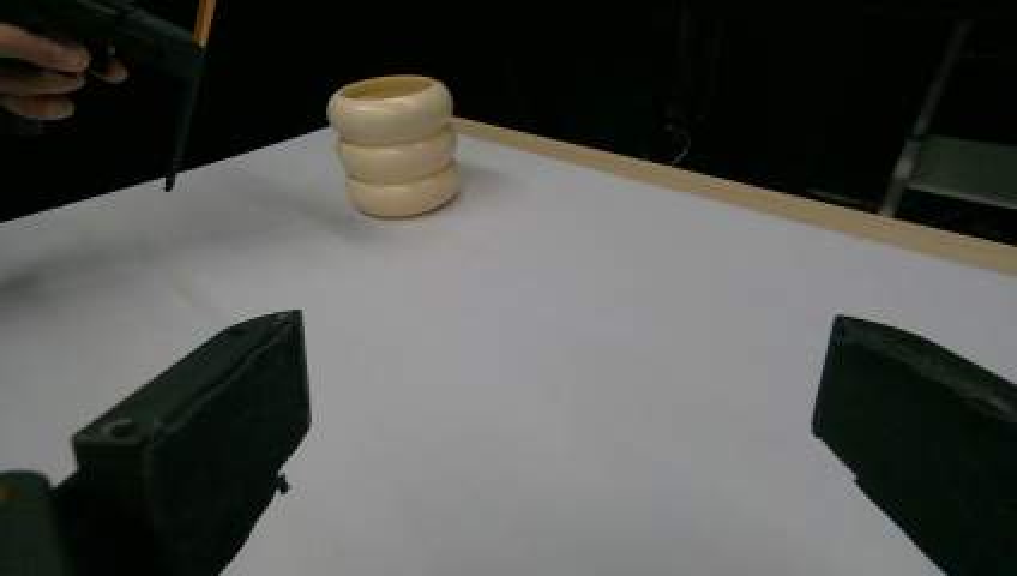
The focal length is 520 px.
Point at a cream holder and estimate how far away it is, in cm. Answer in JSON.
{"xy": [389, 111], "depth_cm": 39.9}
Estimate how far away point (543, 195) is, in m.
0.474
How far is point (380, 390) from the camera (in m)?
0.284
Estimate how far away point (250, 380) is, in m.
0.074
